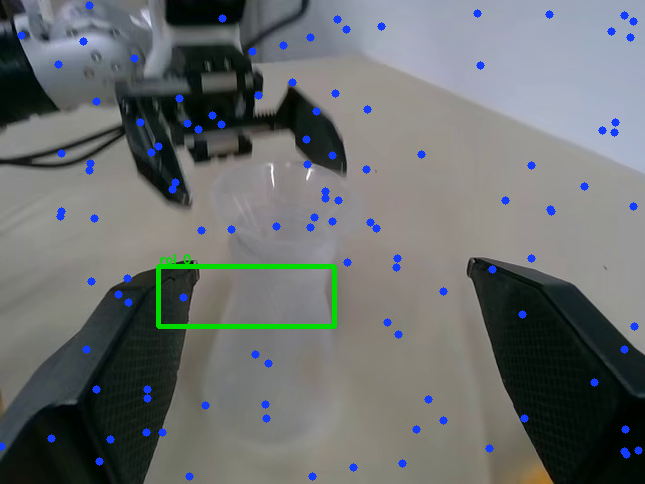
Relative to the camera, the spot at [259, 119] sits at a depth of 9.7 inches.
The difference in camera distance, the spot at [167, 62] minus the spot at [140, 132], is 1.1 inches.
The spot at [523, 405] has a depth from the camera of 3.0 inches.
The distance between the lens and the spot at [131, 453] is 2.5 inches.
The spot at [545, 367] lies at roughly 2.7 inches from the camera.
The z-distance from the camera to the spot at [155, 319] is 2.9 inches.
